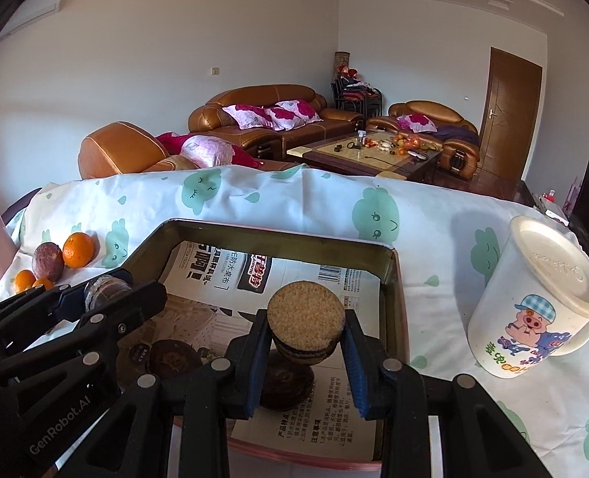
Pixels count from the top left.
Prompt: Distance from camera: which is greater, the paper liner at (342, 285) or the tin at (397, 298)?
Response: The paper liner.

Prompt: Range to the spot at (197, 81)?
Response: 2166 millimetres.

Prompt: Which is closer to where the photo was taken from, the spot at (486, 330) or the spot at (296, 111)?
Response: The spot at (486, 330).

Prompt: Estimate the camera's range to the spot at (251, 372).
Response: 74 millimetres.

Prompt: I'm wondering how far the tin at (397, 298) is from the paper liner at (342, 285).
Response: 63 millimetres.

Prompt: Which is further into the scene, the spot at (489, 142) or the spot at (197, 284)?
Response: The spot at (489, 142).

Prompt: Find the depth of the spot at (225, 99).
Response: 2313 millimetres.

